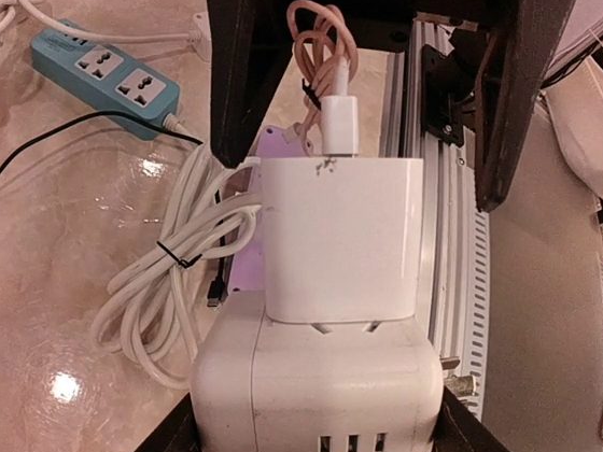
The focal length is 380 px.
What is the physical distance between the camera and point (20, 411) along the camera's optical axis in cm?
19.0

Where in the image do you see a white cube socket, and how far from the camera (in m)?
(314, 391), 0.074 m

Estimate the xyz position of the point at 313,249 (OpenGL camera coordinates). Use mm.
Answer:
(3, -6, -92)

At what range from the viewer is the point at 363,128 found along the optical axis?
41.9 centimetres

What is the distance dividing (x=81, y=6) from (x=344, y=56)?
1.304ft

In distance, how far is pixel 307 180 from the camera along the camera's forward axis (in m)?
0.09

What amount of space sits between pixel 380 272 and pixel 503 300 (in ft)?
1.29

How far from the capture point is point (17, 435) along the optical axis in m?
0.18

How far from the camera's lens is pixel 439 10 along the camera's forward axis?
0.372ft

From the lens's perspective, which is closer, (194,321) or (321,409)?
(321,409)

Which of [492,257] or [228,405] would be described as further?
[492,257]

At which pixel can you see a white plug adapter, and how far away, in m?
(341,240), 0.091 m

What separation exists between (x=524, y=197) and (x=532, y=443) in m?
0.35

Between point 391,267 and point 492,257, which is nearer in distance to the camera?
point 391,267

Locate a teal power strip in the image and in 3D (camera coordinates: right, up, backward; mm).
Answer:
[104, 73], at (-169, 129, -278)

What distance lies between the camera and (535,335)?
41.2 centimetres

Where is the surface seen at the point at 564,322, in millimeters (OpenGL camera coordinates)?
(382, -142, -450)

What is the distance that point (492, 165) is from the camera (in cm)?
9.2

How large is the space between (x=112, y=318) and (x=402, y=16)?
25.6 cm

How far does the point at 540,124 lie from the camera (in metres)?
0.65

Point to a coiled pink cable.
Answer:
(325, 46)
